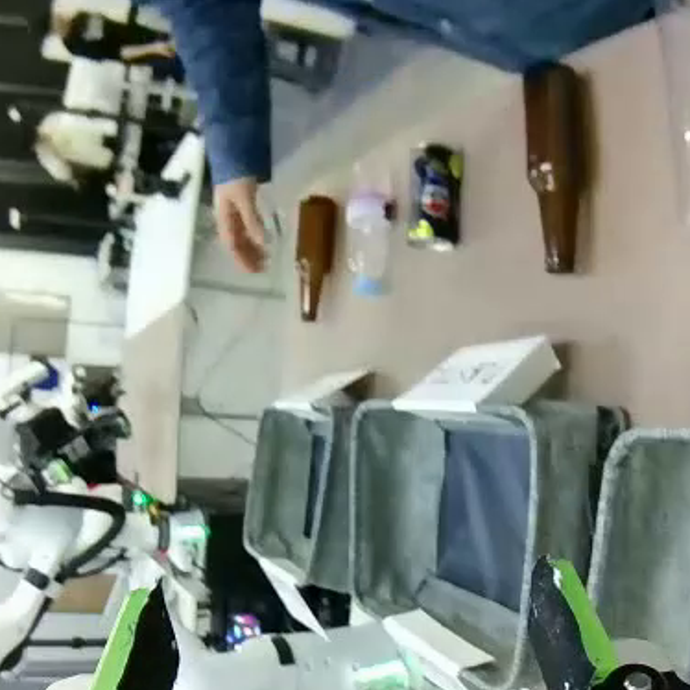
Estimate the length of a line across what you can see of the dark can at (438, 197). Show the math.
Actual span ≈ 5.3 cm
Opposite edges: (411, 196), (459, 198)
Span in the image = √((459 − 411)² + (198 − 196)²) = 48 px
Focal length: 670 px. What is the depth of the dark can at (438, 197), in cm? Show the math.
Distance from the camera = focal length × actual span ÷ span in the image = 670 × 5.3 ÷ 48 = 74.0 cm
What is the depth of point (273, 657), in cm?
93.5
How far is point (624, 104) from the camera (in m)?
0.48
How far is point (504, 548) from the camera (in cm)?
61.0
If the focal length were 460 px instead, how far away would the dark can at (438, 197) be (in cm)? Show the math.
Distance from the camera = focal length × actual span ÷ span in the image = 460 × 5.3 ÷ 48 = 50.8 cm
